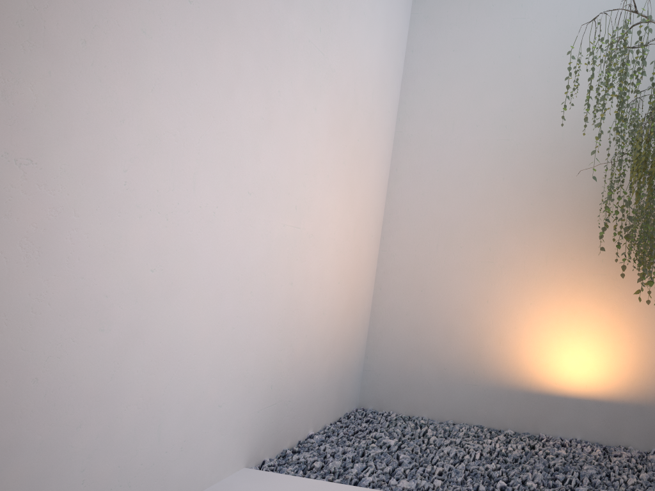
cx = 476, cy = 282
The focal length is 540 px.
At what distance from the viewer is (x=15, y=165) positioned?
49.5 inches

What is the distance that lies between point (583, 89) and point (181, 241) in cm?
286

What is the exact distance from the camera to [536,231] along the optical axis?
3784mm

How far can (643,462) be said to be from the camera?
11.1 feet

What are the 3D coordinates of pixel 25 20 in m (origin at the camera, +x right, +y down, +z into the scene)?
(-1.05, -0.60, 1.24)

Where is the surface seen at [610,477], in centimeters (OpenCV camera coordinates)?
(76, 110, 302)

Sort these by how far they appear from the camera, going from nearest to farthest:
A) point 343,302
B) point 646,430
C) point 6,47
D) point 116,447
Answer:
1. point 6,47
2. point 116,447
3. point 343,302
4. point 646,430

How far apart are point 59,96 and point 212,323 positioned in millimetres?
960

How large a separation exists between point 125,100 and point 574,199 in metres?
2.78

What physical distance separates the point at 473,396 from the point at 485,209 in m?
1.33

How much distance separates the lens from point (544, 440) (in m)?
3.60

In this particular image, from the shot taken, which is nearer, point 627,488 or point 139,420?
point 139,420

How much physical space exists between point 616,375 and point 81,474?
299cm

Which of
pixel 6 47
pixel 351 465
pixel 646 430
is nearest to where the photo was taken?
pixel 6 47

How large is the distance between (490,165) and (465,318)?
43.2 inches

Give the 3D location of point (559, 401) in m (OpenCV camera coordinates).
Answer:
(0.57, 0.83, 3.73)

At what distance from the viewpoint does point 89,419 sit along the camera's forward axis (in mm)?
1557

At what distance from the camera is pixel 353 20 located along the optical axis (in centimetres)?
299

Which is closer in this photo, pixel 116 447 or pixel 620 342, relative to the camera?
pixel 116 447

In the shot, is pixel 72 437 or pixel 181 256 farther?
pixel 181 256

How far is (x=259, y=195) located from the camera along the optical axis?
7.49ft

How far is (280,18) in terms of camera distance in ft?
7.45

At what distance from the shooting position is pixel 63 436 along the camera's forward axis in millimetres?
1479
